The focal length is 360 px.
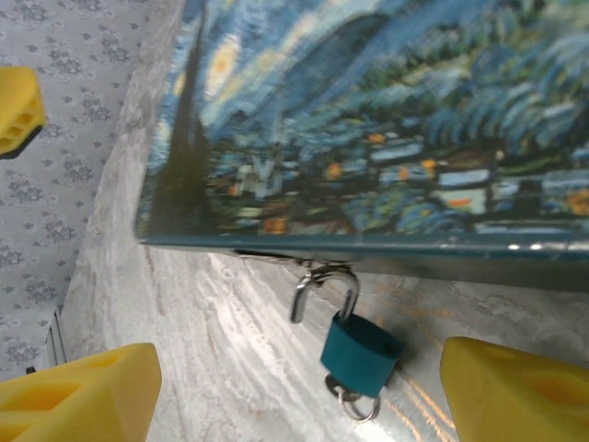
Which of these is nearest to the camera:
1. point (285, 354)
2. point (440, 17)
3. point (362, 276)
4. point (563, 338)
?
point (440, 17)

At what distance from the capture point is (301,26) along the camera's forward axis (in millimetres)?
87

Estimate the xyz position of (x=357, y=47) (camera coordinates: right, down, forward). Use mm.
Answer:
(12, -34, 70)

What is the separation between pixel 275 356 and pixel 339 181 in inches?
5.39

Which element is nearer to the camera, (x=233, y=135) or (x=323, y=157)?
(x=323, y=157)

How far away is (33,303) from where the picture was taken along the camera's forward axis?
0.646m

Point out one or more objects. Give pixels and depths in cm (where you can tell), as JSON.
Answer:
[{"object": "padlock", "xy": [361, 354], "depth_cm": 11.6}, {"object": "small metal fitting", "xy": [308, 267]}, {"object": "small silver ring", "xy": [354, 405]}]

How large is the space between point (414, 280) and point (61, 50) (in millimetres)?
725

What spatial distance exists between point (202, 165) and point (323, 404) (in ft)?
0.359

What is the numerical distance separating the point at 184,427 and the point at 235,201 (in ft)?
0.665

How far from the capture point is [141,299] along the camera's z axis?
0.340 metres

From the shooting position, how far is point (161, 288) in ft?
1.013

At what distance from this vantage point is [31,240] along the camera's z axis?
0.627 metres

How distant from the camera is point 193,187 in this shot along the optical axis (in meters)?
0.114

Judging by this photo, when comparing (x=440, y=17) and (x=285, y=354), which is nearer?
(x=440, y=17)

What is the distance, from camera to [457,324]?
11.7 centimetres

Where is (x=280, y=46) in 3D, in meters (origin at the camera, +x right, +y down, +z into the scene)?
(-0.004, -0.045, 0.093)

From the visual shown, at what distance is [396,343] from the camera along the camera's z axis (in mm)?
121
